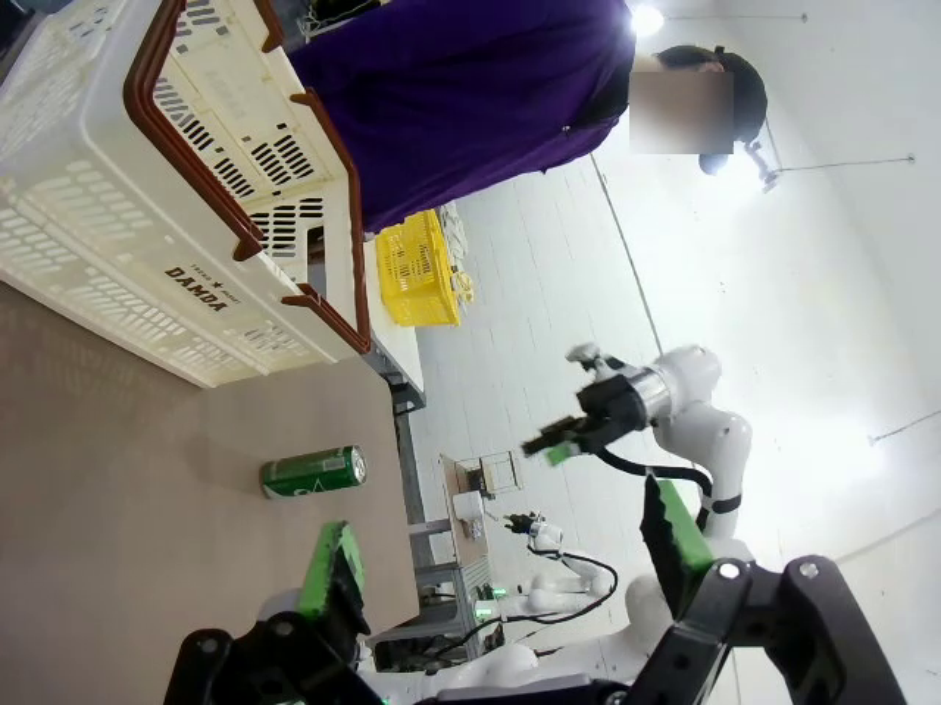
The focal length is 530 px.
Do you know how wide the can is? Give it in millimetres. 49mm
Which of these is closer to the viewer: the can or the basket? The basket
